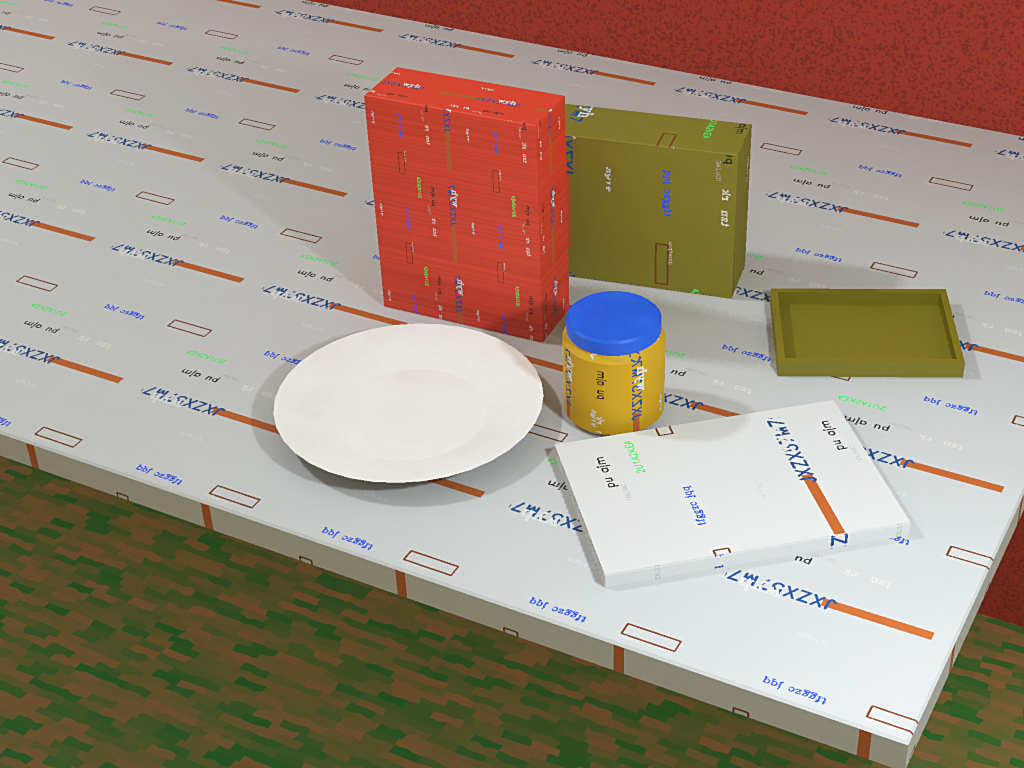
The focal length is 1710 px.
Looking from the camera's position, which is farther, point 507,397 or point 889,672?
point 507,397

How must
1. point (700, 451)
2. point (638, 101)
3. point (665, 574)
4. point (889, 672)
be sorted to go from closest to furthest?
1. point (889, 672)
2. point (665, 574)
3. point (700, 451)
4. point (638, 101)

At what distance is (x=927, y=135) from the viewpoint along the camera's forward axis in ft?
6.046

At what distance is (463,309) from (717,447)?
29.8 centimetres

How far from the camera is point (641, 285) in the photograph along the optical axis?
1.617 m

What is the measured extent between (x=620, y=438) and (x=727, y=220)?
10.26 inches

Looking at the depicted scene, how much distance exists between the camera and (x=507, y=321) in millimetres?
1551

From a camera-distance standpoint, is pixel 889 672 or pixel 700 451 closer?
pixel 889 672

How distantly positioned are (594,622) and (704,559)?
0.329ft

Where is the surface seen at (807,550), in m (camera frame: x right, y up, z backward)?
(0.224, -0.126, -1.302)

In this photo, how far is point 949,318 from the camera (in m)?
1.528

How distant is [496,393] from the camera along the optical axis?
1.473 meters

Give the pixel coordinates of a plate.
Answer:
(408, 403)

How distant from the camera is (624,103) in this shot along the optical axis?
6.340 feet

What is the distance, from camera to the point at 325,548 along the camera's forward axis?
1336 millimetres

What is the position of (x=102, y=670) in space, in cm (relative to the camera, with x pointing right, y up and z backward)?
(-52.2, -36.6, -218.7)

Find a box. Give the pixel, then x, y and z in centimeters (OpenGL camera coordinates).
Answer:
[657,199], at (13.2, 16.8, -155.8)

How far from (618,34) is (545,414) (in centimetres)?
70.7

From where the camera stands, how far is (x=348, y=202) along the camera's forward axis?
1.771 metres
